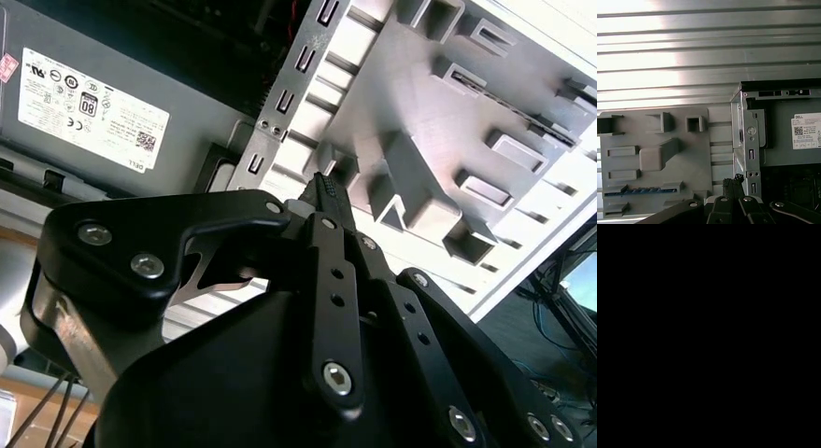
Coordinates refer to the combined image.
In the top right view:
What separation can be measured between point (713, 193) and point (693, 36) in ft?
1.07

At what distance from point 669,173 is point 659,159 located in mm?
152

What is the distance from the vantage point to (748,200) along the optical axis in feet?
0.35

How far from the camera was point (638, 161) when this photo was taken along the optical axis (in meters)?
0.38

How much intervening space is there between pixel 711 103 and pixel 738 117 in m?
0.06

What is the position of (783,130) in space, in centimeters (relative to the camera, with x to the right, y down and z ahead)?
(9.0, 2.3, 21.8)

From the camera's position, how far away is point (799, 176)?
348 mm

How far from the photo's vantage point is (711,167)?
1.232ft

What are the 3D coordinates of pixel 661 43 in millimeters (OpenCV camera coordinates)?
(-98, -143, 393)

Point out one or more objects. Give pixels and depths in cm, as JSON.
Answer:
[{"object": "grey fixture plate", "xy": [693, 158], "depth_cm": 37.3}, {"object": "slatted worktop", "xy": [711, 56], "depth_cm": 38.7}]

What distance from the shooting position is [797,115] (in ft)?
0.71

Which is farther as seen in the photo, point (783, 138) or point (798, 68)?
point (798, 68)

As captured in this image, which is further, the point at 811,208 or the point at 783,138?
the point at 811,208

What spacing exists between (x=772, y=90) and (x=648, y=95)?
265 mm

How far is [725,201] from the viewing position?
105mm

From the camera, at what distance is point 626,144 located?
379mm

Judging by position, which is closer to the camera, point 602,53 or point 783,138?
point 783,138

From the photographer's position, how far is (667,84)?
0.39 metres
